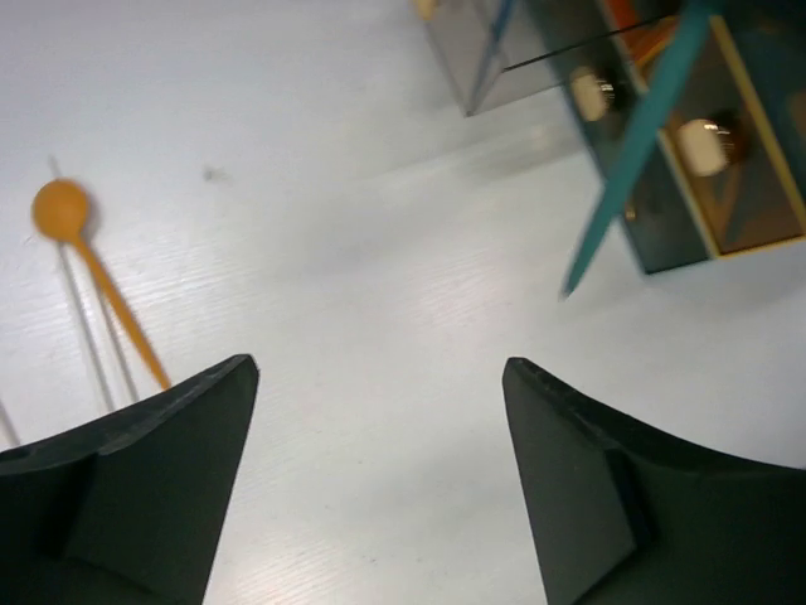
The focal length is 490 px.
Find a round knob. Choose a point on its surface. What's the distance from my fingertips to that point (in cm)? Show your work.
Where the fingertips would meet: pixel (379, 366), depth ≈ 14.9 cm
Round knob: pixel (712, 141), depth ≈ 33.2 cm
Forward = object depth − fingertip depth = 33.2 − 14.9 = 18.3 cm
Right of the fingertips ≈ 22.0 cm
Down from the fingertips ≈ -13.2 cm
Straight-line distance = √(forward² + right² + down²) = √(18.3² + 22.0² + (-13.2)²) = 31.5 cm
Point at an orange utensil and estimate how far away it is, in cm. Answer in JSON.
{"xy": [59, 211], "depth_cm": 33.7}
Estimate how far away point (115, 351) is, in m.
0.344
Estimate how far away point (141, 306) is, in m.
0.352
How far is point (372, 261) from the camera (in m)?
0.397
